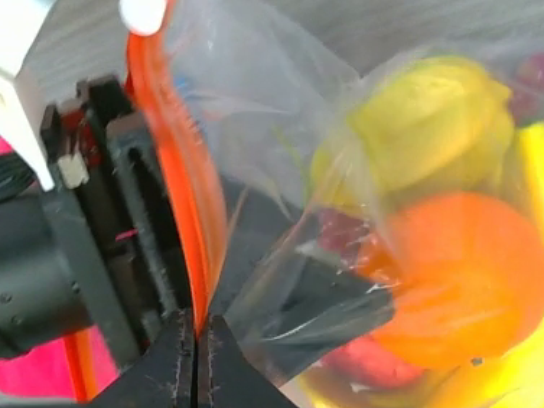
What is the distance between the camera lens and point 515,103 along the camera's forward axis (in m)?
0.31

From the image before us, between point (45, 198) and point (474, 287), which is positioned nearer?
point (45, 198)

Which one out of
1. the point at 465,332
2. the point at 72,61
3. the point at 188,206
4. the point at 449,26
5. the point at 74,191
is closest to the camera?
the point at 188,206

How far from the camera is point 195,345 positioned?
114 millimetres

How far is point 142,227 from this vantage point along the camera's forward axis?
0.17 metres

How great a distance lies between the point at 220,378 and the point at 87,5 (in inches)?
16.70

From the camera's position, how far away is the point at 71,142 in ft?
0.56

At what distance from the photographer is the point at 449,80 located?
0.30 m

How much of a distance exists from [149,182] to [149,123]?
18 mm

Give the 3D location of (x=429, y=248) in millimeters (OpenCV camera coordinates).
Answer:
(71, 21, 264)

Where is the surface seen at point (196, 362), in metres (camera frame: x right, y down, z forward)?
(-0.014, 0.030, 0.105)

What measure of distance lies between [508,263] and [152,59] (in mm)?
181

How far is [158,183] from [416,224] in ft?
0.48

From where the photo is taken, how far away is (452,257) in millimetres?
262

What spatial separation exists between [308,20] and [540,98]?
0.14m

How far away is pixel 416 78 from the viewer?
302 millimetres

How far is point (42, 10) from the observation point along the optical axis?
15.2 centimetres

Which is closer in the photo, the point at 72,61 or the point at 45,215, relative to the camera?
the point at 45,215

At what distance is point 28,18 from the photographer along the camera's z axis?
0.496ft

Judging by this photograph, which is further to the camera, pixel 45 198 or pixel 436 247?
pixel 436 247

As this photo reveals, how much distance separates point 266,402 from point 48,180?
10.8 centimetres

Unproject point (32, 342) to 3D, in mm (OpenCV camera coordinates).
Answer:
(-86, 50, 191)

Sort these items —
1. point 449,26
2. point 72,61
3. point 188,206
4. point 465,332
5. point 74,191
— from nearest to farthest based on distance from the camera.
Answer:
point 188,206 < point 74,191 < point 465,332 < point 449,26 < point 72,61
